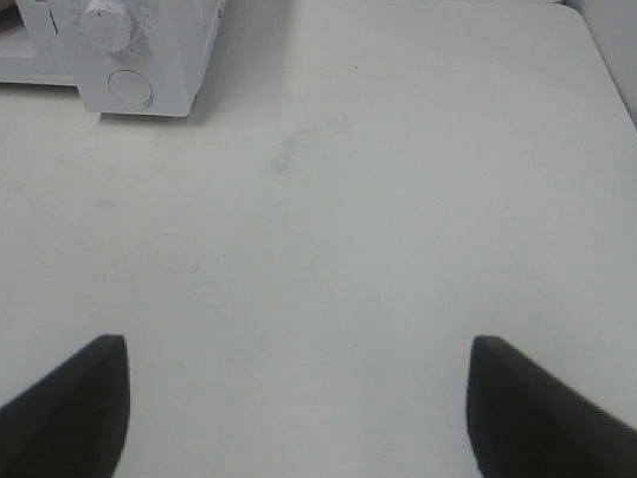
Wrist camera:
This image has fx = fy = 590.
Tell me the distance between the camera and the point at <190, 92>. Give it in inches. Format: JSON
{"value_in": 19.7}
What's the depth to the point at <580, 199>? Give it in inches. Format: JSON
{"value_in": 19.3}
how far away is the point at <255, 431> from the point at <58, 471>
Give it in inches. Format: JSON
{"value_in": 11.2}
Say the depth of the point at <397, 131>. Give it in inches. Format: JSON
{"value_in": 21.1}
